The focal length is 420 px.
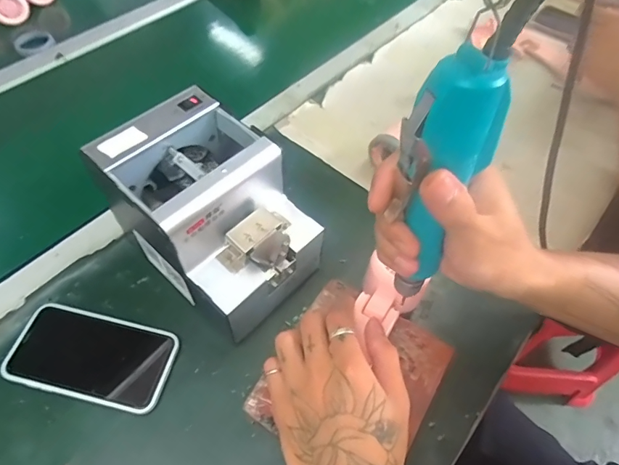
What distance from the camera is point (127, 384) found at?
1.264ft

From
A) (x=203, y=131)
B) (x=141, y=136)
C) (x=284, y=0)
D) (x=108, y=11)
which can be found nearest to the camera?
(x=141, y=136)

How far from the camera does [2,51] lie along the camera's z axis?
0.720 meters

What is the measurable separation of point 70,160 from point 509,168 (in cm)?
86.4

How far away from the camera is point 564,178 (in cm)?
56.7

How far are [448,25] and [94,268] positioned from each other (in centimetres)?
72.3

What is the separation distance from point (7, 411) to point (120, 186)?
0.743 ft

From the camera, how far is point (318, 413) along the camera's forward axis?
298mm

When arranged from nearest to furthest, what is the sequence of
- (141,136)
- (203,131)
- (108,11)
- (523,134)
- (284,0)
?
(141,136), (203,131), (523,134), (284,0), (108,11)

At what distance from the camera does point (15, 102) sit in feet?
2.679

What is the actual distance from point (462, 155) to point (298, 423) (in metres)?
0.220

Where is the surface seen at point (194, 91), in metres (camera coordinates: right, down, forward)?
(-0.110, -0.135, 0.397)

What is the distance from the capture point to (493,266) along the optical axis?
25.9 centimetres

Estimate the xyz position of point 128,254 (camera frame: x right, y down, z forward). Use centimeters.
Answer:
(-20.1, 2.4, 46.5)

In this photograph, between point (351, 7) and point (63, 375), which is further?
point (351, 7)

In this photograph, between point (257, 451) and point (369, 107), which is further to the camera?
point (369, 107)

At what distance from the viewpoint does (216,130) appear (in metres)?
0.411

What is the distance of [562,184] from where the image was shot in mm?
559

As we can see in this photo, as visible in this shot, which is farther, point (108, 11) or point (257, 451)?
point (108, 11)

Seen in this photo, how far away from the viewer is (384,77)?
0.632 m

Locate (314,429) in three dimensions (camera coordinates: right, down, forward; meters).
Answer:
(0.004, 0.139, 0.299)

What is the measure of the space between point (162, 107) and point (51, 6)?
57.5 centimetres

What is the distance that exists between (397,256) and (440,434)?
7.87 inches
